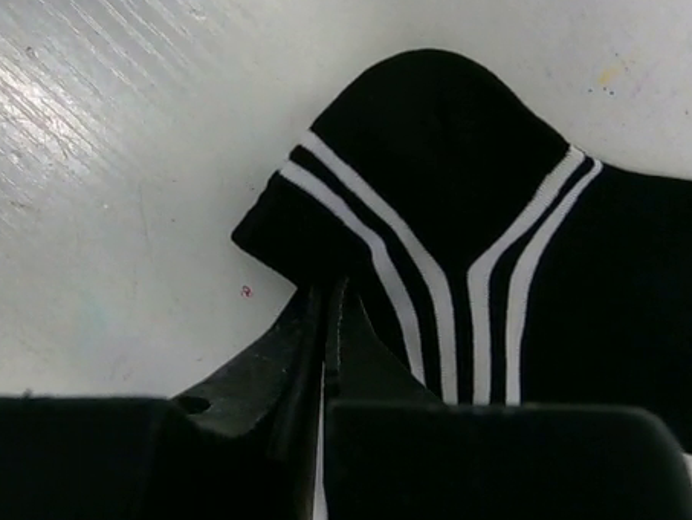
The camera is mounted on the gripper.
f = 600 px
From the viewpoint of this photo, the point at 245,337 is 16 centimeters away.
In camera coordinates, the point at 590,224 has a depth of 16 centimeters.
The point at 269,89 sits 14 centimeters from the camera.
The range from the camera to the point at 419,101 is 14 centimeters.
